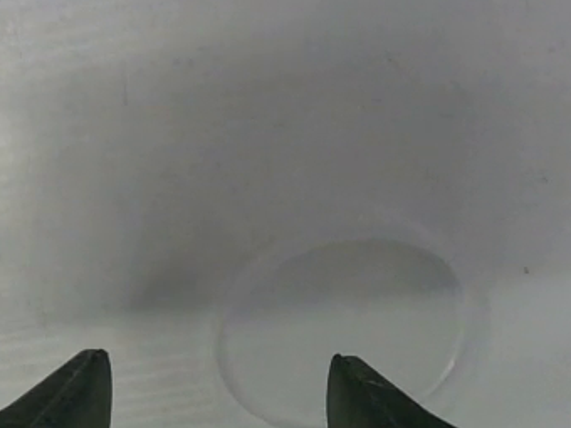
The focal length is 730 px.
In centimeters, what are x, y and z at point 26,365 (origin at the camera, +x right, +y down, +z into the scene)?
(-5.9, 3.4, 15.9)

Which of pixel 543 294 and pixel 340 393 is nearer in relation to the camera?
pixel 340 393

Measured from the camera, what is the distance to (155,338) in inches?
6.35

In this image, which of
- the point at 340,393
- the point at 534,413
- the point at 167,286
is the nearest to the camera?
the point at 340,393

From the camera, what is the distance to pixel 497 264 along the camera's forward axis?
168 millimetres

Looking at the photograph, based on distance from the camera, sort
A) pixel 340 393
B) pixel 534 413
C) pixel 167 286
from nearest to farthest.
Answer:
pixel 340 393 → pixel 167 286 → pixel 534 413

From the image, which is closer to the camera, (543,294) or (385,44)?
(385,44)

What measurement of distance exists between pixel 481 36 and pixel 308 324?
71 mm

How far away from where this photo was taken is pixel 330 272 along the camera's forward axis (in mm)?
162

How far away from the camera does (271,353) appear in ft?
0.552

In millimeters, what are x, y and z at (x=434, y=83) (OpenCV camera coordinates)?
(29, -25, 147)

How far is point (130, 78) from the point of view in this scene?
0.448 ft

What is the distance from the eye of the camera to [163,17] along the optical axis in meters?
0.133

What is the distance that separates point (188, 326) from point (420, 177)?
0.196 feet

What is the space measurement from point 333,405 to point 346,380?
0.013 meters

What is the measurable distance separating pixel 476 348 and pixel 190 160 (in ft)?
0.276

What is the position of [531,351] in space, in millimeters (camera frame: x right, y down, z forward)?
(60, 34, 181)

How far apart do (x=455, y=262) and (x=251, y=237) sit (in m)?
0.047

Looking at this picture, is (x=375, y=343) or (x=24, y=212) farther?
(x=375, y=343)

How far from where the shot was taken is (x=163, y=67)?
137 mm

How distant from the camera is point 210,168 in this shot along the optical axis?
0.482 feet

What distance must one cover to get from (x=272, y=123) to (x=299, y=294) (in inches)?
1.59

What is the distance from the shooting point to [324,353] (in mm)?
171
